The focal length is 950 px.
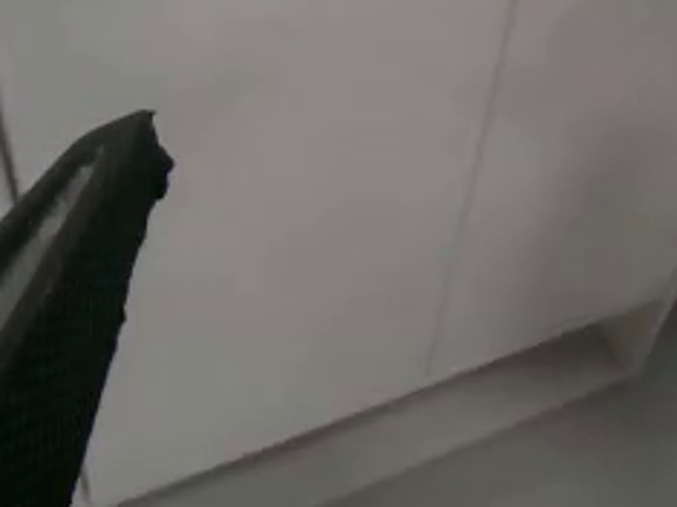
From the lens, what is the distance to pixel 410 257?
1.681 feet

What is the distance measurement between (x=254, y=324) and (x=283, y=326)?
0.77 inches

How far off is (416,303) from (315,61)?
21.2cm

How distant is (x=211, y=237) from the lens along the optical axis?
42.1 cm

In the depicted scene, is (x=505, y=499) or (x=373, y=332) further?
(x=505, y=499)

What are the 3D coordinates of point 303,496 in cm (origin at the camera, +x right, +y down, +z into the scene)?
(-2.4, 17.7, 71.2)

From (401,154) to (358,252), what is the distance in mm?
64

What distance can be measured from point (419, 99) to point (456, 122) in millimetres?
32

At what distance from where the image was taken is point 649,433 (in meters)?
0.79

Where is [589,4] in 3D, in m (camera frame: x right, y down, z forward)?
(0.119, -0.119, 0.432)

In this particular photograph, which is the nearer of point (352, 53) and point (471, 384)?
point (352, 53)

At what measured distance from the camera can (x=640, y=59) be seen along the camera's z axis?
0.48m

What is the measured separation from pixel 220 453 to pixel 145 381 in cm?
10.9

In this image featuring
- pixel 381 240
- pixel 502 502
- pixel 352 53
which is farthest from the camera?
pixel 502 502

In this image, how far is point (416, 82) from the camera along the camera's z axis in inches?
16.20

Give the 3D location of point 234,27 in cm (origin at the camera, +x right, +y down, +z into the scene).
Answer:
(-3.8, -8.3, 34.4)

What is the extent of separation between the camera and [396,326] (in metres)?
0.56

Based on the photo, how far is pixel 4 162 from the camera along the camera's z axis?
13.25 inches

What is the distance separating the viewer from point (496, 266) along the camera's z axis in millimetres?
562

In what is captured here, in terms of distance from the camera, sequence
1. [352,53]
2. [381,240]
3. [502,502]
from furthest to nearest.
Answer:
[502,502]
[381,240]
[352,53]

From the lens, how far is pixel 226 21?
33.9 cm

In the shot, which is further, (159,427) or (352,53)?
(159,427)

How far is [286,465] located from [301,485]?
0.060ft
